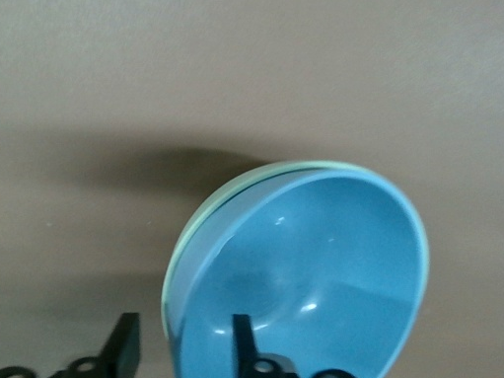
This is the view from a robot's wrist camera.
gripper-frame in-plane fingertip move to the green bowl @ [178, 255] - left 0.003 m, then up 0.034 m
the green bowl @ [178, 255] depth along approach from the jaw tips - 0.008 m
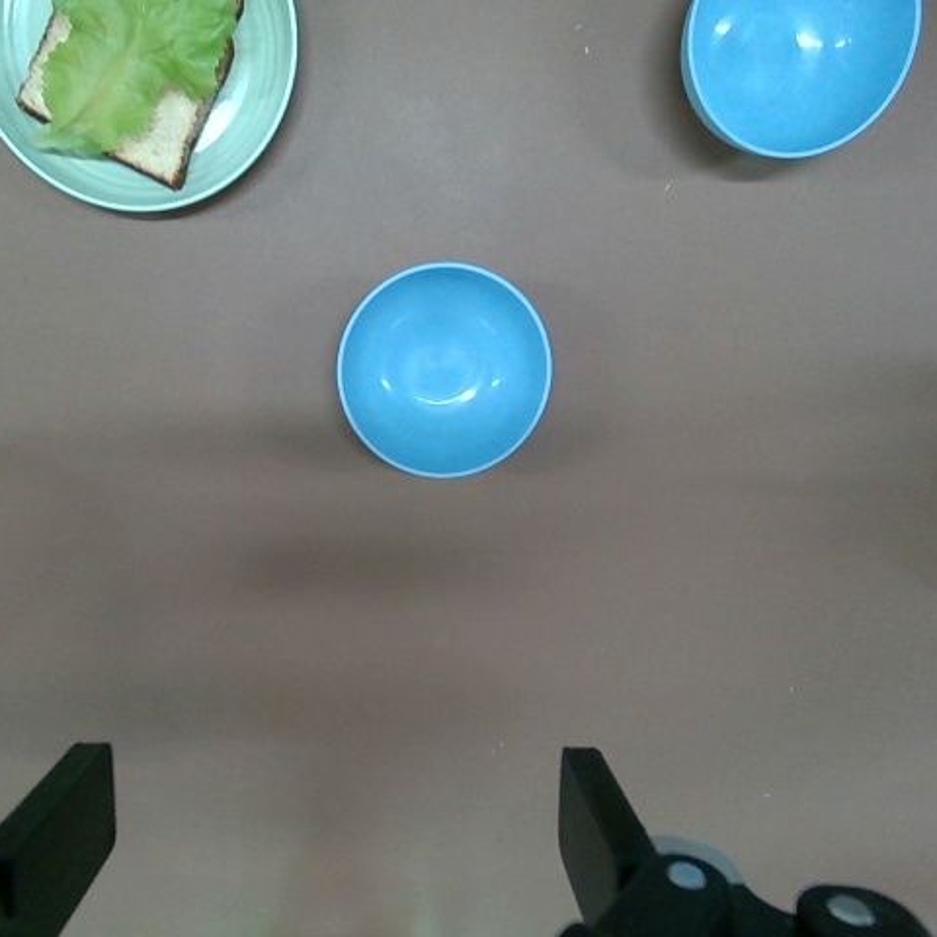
gripper-frame in-plane fingertip move to the green plate @ [256, 118] - left 0.073 m, then up 0.259 m
the green plate @ [256, 118] depth along approach from the jaw tips - 0.332 m
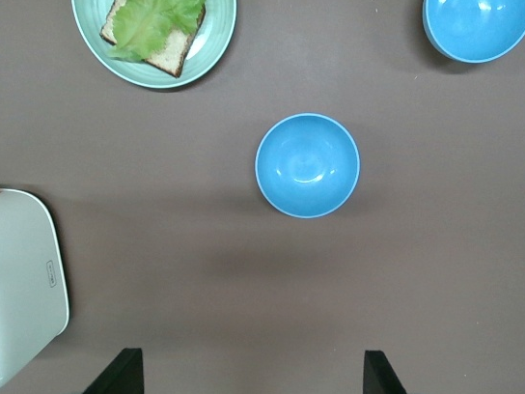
gripper-frame in-plane fingertip move to the green plate @ [213, 34] - left 0.074 m, then up 0.268 m
the green plate @ [213, 34] depth along approach from the jaw tips - 0.339 m
